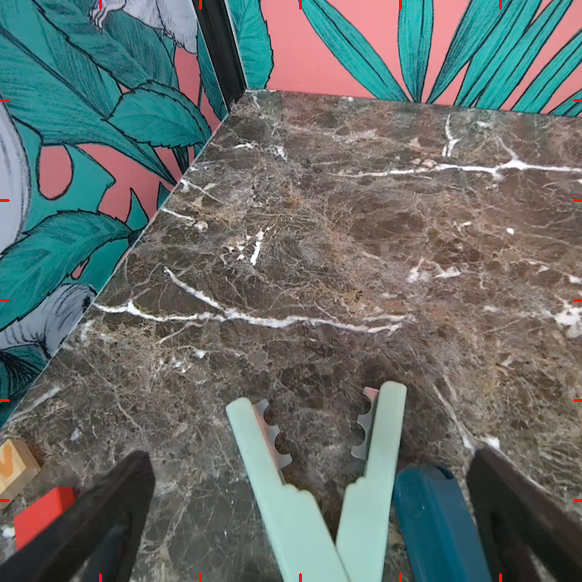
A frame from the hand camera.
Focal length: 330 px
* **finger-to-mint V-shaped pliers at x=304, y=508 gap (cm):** 11
